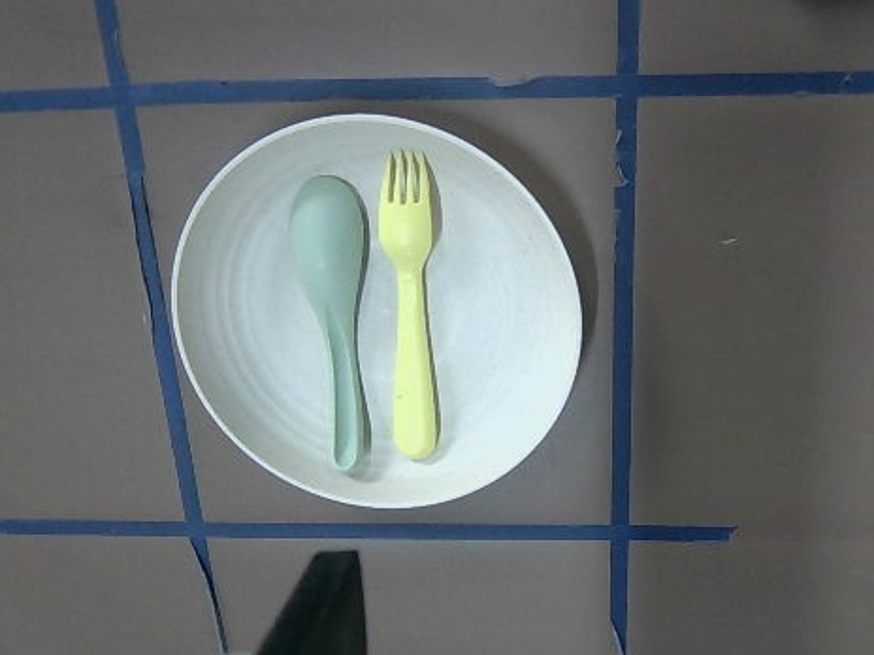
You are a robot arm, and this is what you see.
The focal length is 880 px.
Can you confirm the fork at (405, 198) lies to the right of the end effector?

no

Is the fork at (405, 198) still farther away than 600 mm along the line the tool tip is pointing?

no

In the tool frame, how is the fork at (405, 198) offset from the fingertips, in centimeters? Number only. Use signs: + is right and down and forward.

-9.1, -5.8, 27.3

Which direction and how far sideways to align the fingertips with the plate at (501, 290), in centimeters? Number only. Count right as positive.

-4.8

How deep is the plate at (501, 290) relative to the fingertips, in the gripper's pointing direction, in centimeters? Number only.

28.9

